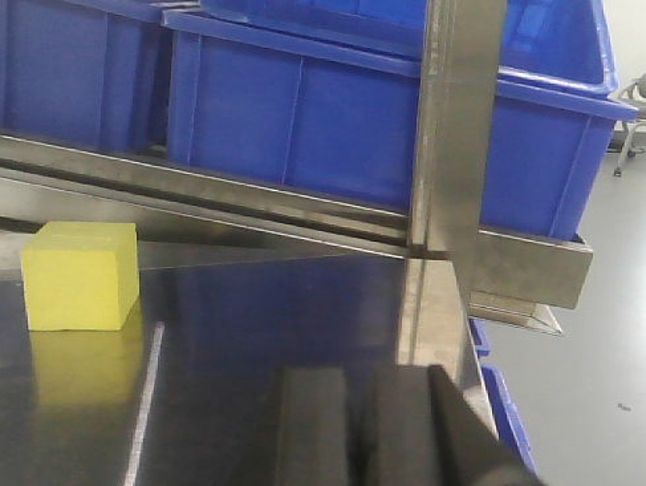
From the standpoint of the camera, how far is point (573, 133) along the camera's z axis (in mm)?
604

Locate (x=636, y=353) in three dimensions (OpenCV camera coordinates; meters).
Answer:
(1.007, 0.357, 2.062)

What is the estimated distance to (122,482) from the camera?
31.3cm

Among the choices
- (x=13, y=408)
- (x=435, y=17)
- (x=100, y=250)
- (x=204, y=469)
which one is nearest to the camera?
(x=204, y=469)

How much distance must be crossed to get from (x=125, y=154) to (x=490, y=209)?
368mm

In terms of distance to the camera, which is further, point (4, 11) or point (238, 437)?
point (4, 11)

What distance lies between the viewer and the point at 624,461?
5.097 feet

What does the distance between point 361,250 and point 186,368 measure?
0.243m

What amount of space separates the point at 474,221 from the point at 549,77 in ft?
0.506

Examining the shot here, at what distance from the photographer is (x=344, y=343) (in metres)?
0.439

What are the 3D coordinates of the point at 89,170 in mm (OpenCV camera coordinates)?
(-223, -70, 641)

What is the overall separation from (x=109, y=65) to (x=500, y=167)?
396 mm

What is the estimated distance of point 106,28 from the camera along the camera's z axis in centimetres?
63.9

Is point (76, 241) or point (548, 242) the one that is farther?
point (548, 242)

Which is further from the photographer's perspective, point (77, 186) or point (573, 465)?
point (573, 465)

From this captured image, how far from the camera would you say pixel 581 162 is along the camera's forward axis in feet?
2.019

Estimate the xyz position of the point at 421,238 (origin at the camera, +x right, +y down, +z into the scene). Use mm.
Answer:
(90, -4, 589)

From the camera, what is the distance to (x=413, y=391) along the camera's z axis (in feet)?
0.345

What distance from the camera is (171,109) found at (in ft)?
2.123

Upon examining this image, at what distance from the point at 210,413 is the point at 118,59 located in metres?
0.422

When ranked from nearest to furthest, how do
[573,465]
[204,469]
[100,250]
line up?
[204,469] → [100,250] → [573,465]

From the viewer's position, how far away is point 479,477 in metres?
0.084

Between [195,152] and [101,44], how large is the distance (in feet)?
0.444
